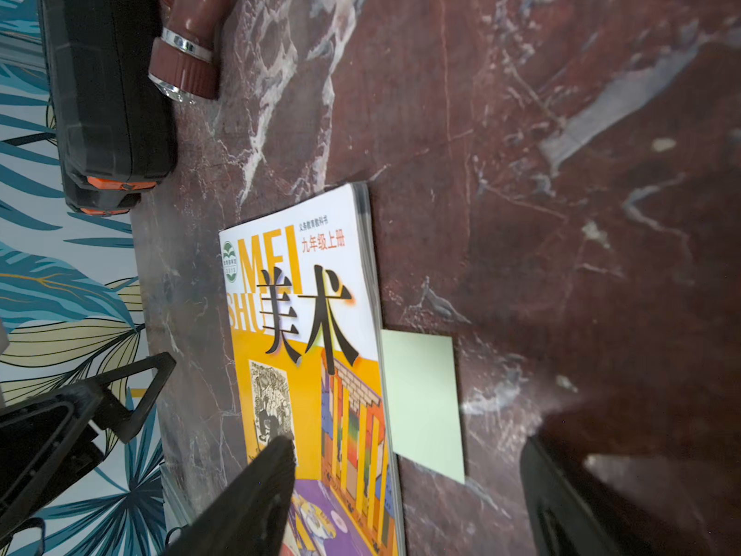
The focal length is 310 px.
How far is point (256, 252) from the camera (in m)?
0.212
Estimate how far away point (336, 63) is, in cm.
14.0
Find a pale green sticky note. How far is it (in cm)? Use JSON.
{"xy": [418, 356], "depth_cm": 12.5}
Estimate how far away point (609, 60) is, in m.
0.074
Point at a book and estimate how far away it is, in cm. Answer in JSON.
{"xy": [298, 257], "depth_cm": 17.5}
